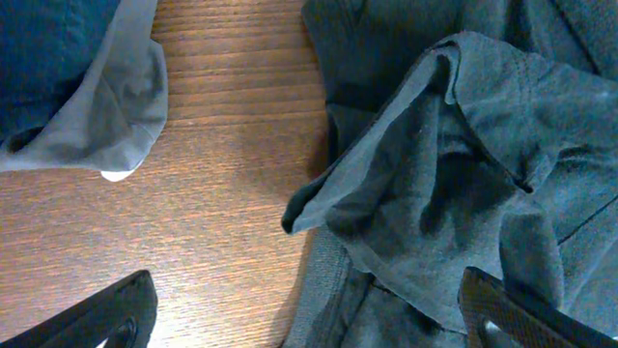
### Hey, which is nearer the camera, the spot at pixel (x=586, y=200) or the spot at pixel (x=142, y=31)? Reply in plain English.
Pretty sure it's the spot at pixel (x=142, y=31).

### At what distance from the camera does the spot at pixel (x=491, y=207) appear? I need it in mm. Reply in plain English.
It's 153 mm away.

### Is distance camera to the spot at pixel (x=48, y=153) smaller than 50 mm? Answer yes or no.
No.

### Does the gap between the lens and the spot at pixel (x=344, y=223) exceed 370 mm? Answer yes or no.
No.

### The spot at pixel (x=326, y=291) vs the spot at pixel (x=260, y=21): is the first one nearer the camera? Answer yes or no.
No.

